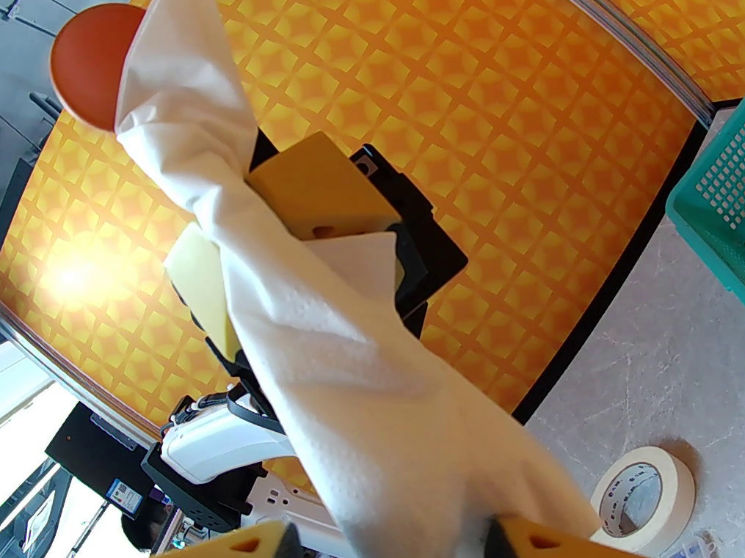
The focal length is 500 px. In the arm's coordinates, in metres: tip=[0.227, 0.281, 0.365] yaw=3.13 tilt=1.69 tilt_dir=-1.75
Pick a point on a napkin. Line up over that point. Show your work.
Napkin: at (376, 377)
Where the gripper would land: below the image
Error right in the image ≈ 0.024 m
Error up in the image ≈ 0.007 m
Image right, in the arm's axes = (cos(yaw), sin(yaw)) = (cos(3.13), sin(3.13)) = (-1.000, 0.012)
Image up, in the arm's axes = (-sin(yaw), cos(yaw)) = (-0.012, -1.000)
Move = error right × image right + error up × image up = 0.024 × (-1.000, 0.012) + 0.007 × (-0.012, -1.000) = (-0.024, -0.007) m
Goal = tip + move = (0.227, 0.281) + (-0.024, -0.007) = (0.203, 0.274) m
Length of the move = √((-0.024)² + (-0.007)²) = 0.025 m
Already lined up (within 0.02 m)? 0.025 ≥ 0.02, so no
